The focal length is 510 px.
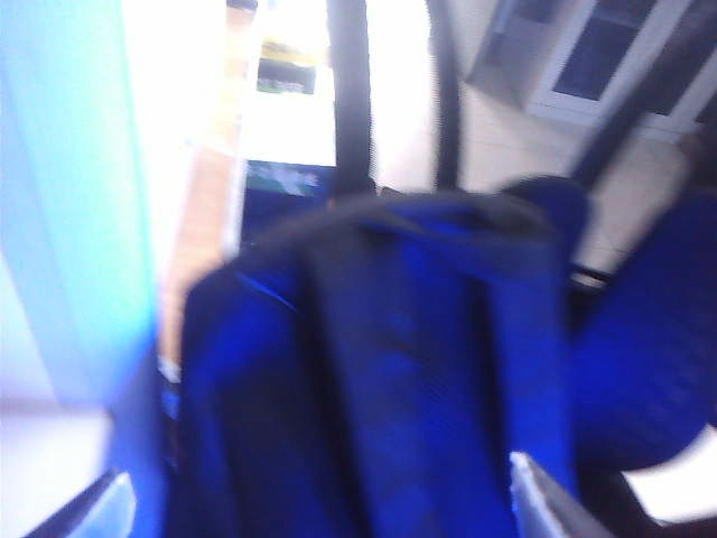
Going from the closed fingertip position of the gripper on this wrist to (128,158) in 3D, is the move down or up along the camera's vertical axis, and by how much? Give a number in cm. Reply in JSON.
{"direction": "up", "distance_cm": 7.8}

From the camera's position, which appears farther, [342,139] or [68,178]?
[342,139]

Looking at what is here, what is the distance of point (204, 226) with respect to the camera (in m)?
0.452

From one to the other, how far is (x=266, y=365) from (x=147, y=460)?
0.128 meters

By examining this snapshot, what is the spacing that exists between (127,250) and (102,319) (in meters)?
0.052

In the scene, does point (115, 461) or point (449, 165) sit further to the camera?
point (449, 165)

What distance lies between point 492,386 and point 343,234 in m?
0.123

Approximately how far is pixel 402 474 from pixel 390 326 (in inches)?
3.29

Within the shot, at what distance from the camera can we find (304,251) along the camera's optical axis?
0.821 ft

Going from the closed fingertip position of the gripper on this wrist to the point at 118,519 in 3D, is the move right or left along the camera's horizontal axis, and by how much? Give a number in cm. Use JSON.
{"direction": "left", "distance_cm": 3.3}

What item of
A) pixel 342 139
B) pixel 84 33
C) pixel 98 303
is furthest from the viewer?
pixel 342 139

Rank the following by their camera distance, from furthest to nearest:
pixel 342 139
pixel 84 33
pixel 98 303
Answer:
pixel 342 139 > pixel 98 303 > pixel 84 33

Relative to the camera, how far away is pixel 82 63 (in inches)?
6.18

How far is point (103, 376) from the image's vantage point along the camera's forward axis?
279 mm

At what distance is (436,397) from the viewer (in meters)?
0.287

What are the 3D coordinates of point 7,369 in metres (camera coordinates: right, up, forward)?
(-0.187, -0.051, 0.265)

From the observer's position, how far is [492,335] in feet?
0.923

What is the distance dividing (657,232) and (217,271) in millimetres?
366

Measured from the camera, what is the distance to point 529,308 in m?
0.281

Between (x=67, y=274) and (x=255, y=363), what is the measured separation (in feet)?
0.303

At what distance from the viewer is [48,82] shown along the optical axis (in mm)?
159

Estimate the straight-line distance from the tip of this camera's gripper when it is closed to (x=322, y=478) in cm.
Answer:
19.1

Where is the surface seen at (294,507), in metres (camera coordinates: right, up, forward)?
(-0.038, -0.123, 0.265)

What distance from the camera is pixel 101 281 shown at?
22.7 centimetres

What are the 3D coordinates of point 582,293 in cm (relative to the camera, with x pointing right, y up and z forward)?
(19.2, -2.0, 45.8)

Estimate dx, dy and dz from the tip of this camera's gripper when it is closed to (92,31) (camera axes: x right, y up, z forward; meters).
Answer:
(-0.073, 0.109, 0.057)

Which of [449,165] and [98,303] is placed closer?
[98,303]
